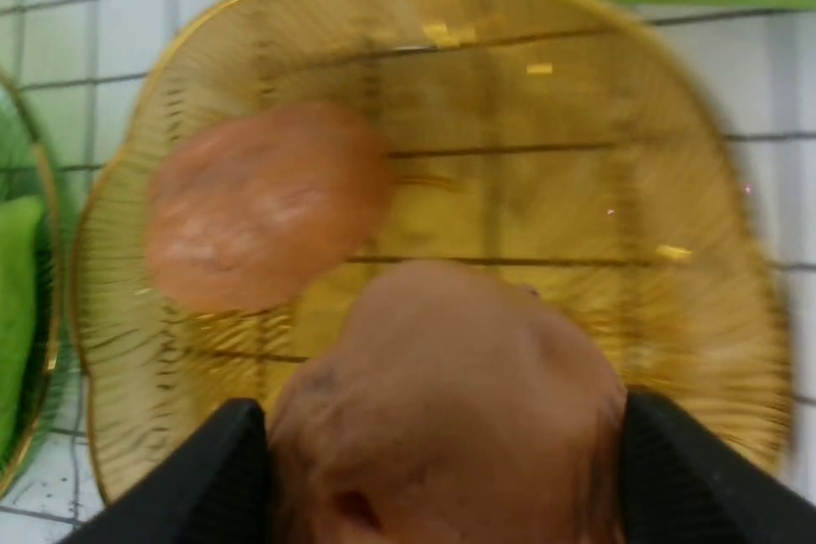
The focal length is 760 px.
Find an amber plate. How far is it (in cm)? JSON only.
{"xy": [571, 189], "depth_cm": 25.9}
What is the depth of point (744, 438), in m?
0.230
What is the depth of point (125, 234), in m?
0.303
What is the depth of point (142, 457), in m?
0.295
